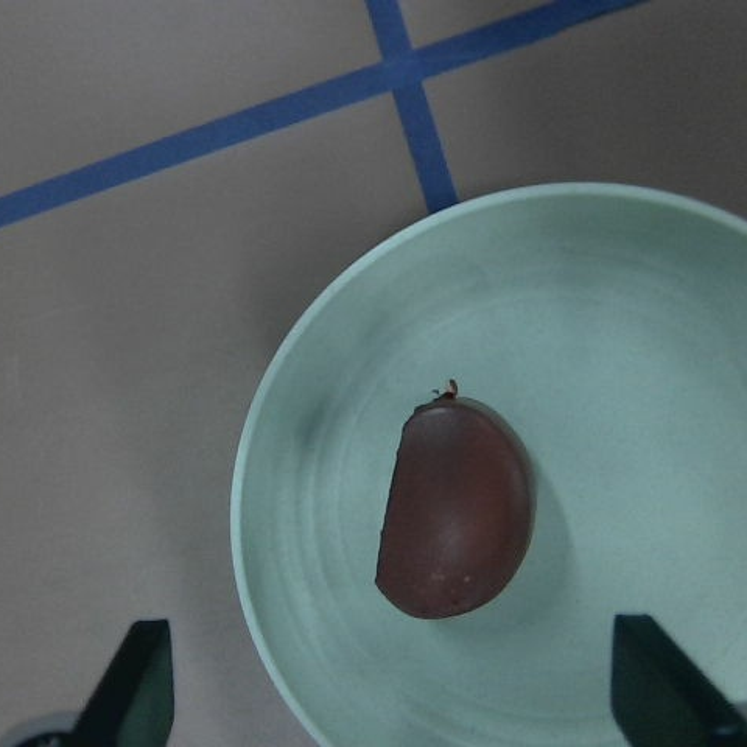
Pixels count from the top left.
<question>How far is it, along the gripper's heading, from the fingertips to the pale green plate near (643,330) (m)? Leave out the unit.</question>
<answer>0.068</answer>
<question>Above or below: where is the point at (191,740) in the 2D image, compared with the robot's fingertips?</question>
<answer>below</answer>
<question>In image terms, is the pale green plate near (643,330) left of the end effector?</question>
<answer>no</answer>
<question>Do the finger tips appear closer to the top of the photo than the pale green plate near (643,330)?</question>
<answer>no</answer>
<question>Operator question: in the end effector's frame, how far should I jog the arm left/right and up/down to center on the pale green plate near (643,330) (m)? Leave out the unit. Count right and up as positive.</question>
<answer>(0.084, 0.065)</answer>
